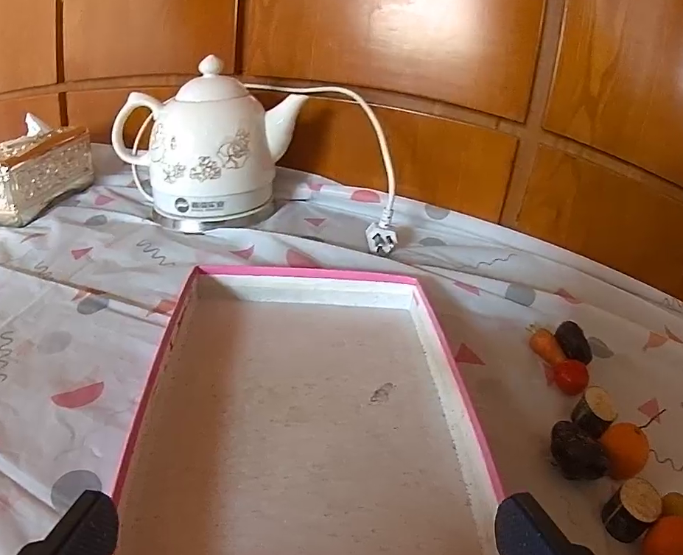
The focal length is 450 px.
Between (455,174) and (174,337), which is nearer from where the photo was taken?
(174,337)

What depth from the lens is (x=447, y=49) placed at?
0.478m

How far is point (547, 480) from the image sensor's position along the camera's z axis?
0.247 metres

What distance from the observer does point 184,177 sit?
0.460 metres

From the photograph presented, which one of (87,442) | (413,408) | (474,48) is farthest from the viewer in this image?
(474,48)

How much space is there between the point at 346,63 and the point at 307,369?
1.318ft

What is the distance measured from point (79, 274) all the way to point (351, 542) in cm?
35.5

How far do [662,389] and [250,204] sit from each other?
47.9cm

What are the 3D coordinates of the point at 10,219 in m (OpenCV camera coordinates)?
(-0.435, -0.100, 0.487)

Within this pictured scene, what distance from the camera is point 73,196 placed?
1.880ft

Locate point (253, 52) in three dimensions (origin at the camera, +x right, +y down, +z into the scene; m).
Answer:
(-0.111, -0.310, 0.552)

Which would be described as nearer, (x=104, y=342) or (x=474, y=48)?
(x=104, y=342)

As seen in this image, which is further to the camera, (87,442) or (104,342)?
(104,342)

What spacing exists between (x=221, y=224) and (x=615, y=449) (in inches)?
17.19

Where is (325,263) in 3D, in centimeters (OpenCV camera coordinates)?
(-1.5, -1.3, 42.5)

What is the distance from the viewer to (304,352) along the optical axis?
0.317 metres

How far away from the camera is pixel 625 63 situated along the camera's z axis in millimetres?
406

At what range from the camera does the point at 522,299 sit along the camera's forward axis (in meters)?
0.419

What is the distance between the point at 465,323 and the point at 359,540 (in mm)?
233

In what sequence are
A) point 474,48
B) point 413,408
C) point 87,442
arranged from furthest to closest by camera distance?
point 474,48 > point 413,408 > point 87,442

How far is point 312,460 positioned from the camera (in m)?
0.235

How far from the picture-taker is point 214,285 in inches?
14.25

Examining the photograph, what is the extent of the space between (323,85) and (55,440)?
1.631ft
